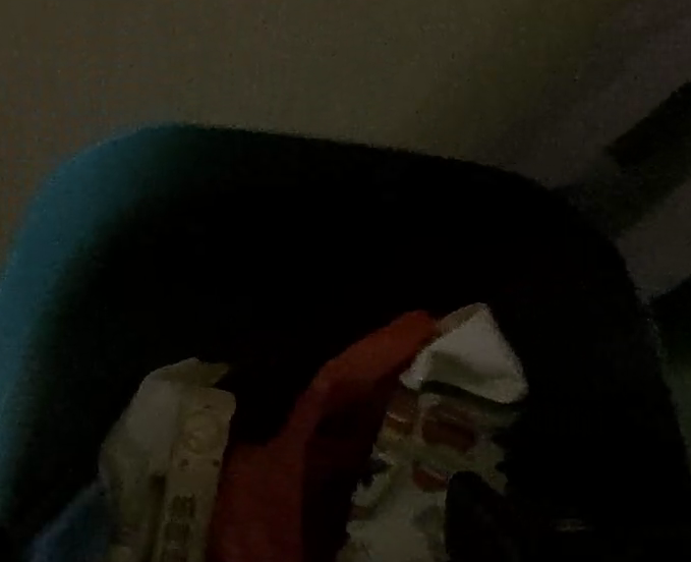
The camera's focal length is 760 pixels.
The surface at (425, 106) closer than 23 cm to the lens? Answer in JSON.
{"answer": false}
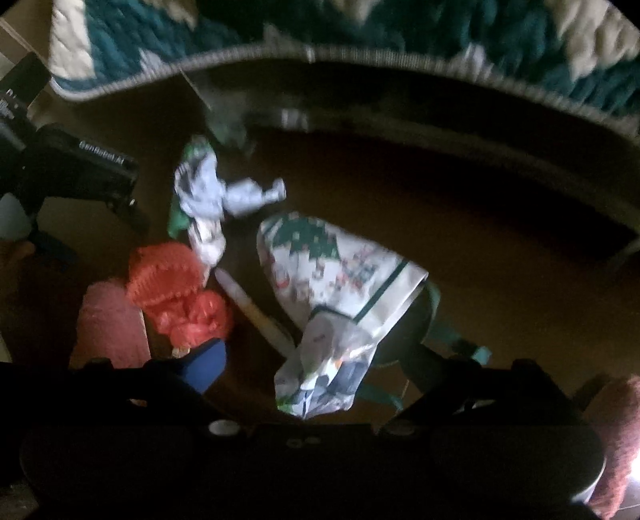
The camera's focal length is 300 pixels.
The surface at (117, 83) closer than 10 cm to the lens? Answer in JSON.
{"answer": false}
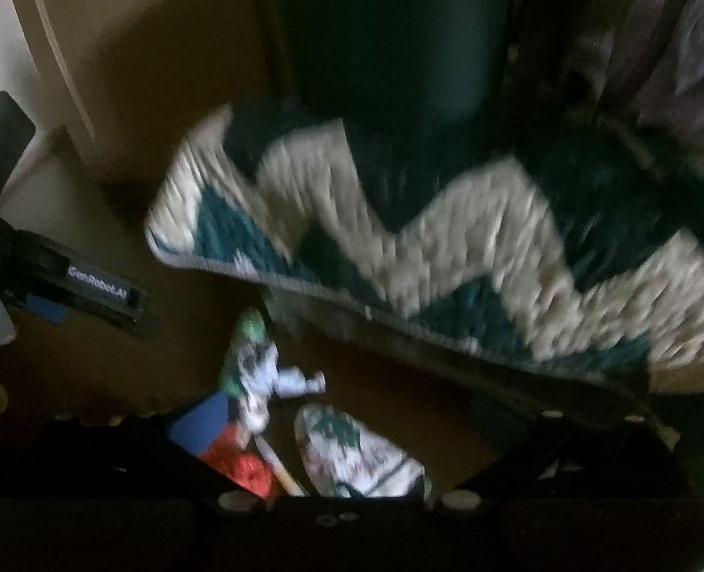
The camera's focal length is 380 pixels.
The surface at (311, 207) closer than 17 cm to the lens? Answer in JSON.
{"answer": false}
